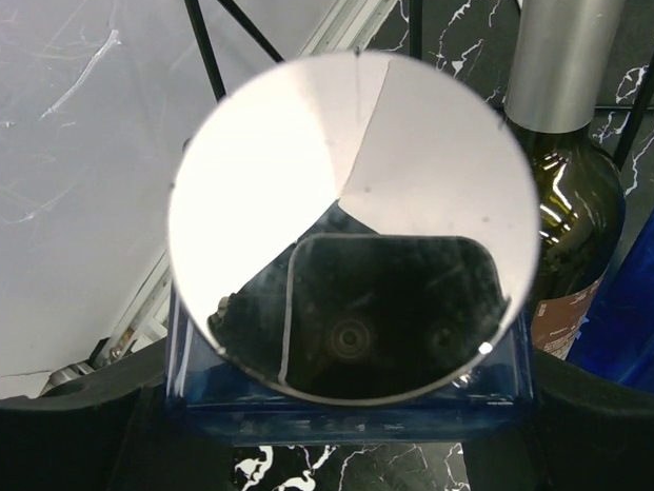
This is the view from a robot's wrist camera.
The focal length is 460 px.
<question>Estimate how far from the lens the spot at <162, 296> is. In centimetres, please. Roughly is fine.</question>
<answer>Looks like 44 cm.</answer>
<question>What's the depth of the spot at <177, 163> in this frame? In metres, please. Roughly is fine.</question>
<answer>About 0.36 m.</answer>
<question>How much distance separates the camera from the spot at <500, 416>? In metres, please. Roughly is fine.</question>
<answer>0.07 m from the camera.</answer>
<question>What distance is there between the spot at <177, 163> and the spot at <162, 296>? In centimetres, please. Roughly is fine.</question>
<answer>14 cm or so.</answer>
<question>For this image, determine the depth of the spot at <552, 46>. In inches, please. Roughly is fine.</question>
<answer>Approximately 5 in.</answer>
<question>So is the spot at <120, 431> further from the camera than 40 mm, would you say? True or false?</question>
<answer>True.</answer>
